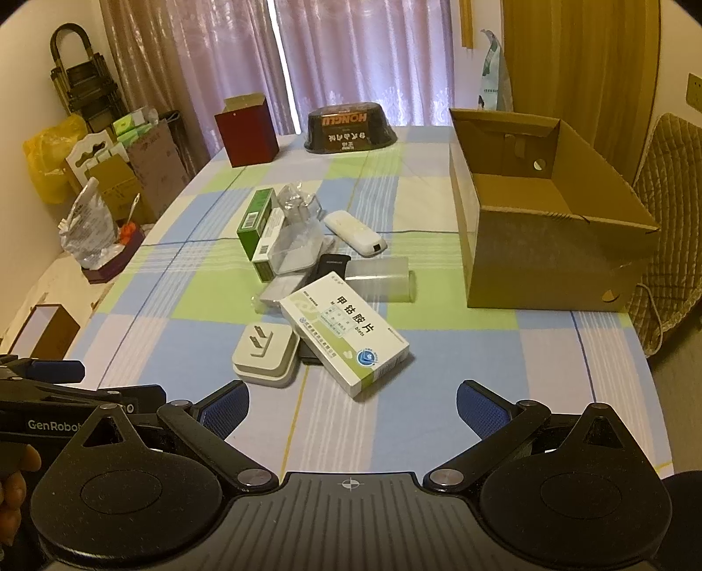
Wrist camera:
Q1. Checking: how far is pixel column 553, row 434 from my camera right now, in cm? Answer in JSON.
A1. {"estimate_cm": 7.1}

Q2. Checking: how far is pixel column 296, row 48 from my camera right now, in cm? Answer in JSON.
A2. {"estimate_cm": 122.2}

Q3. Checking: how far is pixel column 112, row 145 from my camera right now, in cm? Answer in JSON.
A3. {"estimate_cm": 99.7}

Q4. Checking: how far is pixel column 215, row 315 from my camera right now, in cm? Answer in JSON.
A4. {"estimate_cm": 39.6}

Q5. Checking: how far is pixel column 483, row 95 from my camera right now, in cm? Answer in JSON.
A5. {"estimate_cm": 54.1}

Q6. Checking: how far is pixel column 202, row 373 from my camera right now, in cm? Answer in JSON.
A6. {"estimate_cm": 33.8}

